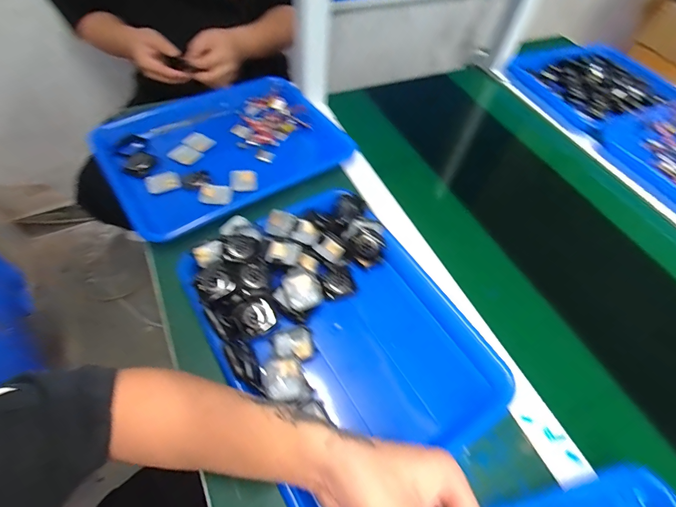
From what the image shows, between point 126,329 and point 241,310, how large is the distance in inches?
28.61

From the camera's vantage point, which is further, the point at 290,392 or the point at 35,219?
the point at 35,219

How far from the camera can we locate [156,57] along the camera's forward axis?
2.241 feet

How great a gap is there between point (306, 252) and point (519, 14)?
0.64 metres

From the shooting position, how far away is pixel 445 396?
14.23 inches

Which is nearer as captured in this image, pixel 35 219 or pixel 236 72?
pixel 236 72

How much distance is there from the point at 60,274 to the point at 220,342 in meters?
1.18

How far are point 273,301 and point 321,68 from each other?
15.84 inches

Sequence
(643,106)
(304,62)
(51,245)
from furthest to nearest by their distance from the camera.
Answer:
(51,245) > (643,106) > (304,62)

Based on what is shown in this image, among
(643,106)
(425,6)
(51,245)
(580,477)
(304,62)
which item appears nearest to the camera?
(580,477)

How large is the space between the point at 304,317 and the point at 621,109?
2.453 feet

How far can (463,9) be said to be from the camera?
121.4 cm

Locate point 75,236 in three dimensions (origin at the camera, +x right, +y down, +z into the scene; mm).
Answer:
(-959, -60, 1276)

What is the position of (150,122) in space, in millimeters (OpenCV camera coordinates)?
(-293, -203, 544)

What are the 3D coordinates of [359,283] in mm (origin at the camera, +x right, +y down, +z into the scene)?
(27, 37, 427)

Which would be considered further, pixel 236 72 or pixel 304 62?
pixel 236 72

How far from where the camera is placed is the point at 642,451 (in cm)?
36.6

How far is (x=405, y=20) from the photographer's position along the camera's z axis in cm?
111.0

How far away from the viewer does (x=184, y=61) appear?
65.2 centimetres

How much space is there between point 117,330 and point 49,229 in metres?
0.62

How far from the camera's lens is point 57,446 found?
257 millimetres

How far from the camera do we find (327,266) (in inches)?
16.74

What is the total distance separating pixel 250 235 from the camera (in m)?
0.43
